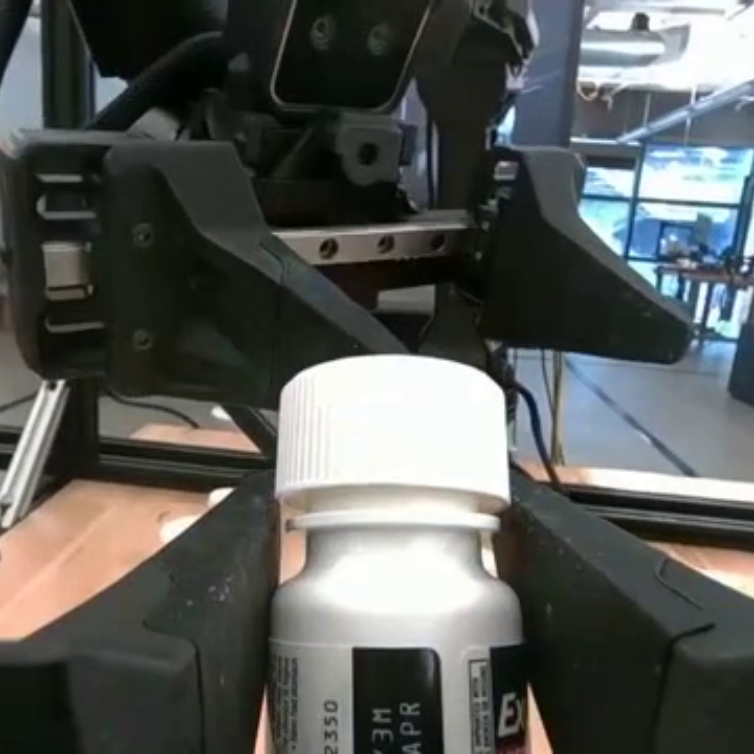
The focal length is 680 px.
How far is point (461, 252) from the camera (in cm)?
22.5
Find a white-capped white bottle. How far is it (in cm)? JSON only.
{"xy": [398, 662], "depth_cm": 7.7}
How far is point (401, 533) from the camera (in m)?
0.08
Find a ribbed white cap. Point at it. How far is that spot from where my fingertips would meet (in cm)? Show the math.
Where the fingertips would meet: pixel (397, 495), depth ≈ 10.9 cm
Ribbed white cap: pixel (392, 419), depth ≈ 8.5 cm
Ahead = object depth - fingertip depth = 8.5 - 10.9 = -2.4 cm
Right of the fingertips ≈ -0.3 cm
Down from the fingertips ≈ -1.3 cm
Total distance = √(ahead² + right² + down²) = √((-2.4)² + (-0.3)² + (-1.3)²) = 2.7 cm
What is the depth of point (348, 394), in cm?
8.7
